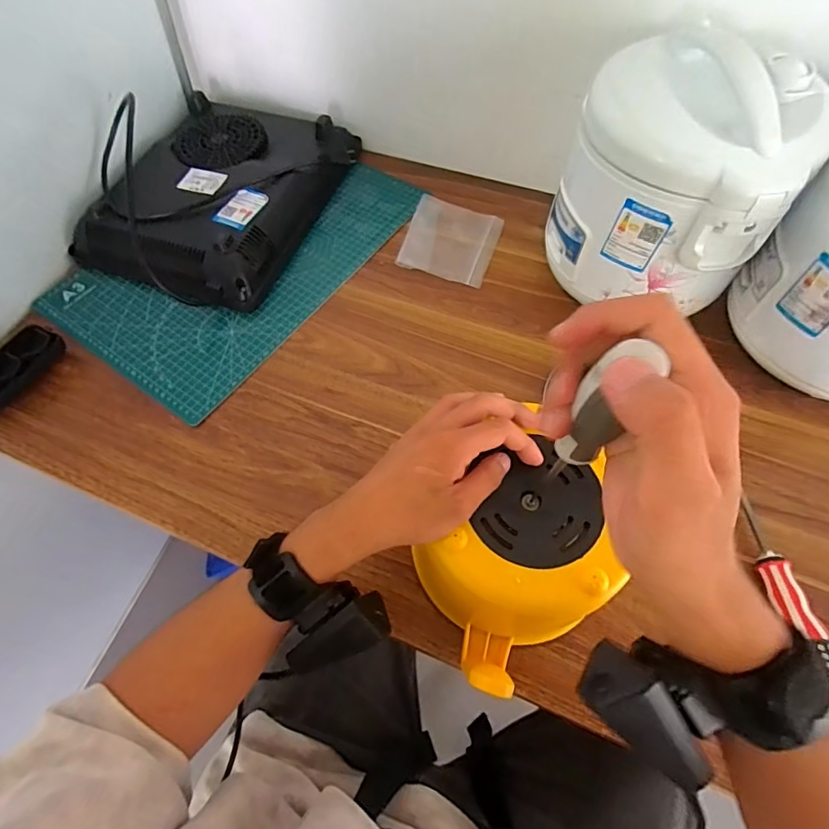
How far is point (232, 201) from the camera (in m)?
0.61
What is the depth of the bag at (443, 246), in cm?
62.2
